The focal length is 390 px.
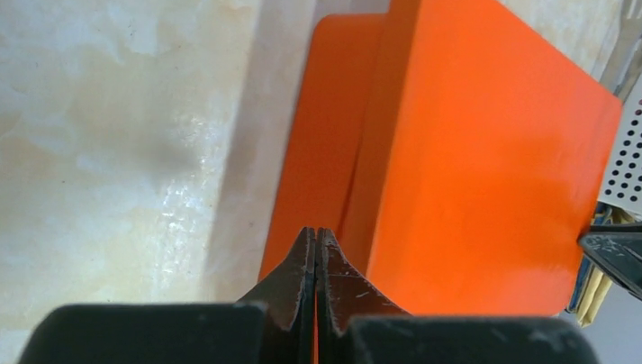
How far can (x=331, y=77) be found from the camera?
0.18 m

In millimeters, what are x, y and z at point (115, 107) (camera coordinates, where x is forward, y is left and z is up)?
(146, 78, 28)

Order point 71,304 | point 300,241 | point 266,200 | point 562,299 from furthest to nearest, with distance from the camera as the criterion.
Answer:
point 562,299
point 266,200
point 71,304
point 300,241

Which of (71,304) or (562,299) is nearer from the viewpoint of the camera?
(71,304)

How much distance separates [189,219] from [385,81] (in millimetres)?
106

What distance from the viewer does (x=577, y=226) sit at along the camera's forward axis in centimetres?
34.7

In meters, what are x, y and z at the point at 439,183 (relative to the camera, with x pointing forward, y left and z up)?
(0.181, -0.055, -0.001)

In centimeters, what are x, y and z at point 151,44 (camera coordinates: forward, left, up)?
(14.7, 6.5, 5.2)

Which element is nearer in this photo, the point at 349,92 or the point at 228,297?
the point at 349,92

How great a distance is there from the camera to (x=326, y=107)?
181 millimetres

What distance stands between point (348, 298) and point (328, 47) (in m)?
0.14

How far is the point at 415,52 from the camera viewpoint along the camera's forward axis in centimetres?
15.1

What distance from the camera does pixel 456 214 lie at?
0.650ft

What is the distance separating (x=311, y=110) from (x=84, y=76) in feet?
0.31

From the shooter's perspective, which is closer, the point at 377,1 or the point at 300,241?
the point at 300,241

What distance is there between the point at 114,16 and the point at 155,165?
0.06 meters

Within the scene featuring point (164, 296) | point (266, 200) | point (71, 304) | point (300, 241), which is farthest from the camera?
point (266, 200)

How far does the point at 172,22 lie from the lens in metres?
0.15

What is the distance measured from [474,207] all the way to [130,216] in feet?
0.56

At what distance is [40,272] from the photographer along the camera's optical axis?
0.474ft

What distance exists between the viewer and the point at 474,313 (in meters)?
0.24

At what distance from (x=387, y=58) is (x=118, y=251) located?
136 mm

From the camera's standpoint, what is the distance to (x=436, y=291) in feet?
0.66
